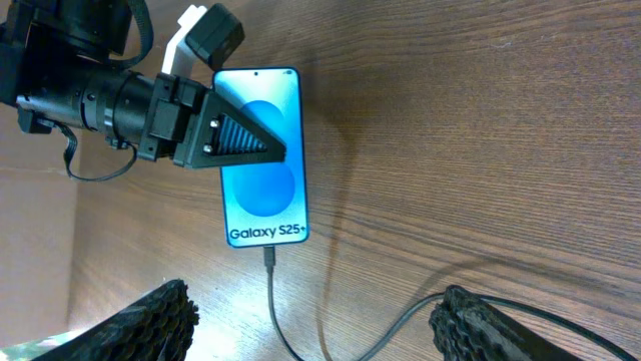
- For the phone at column 265, row 196, what's the left/right correction for the gripper? Reply in plain English.
- It's 1.8 inches left.
- left or right for the charger at column 271, row 286
Reply in plain English.
- Left.
- Forward distance along the gripper's pointing direction, fingertips to the charger at column 271, row 286? Reply in plain English.
- 8.0 inches more.
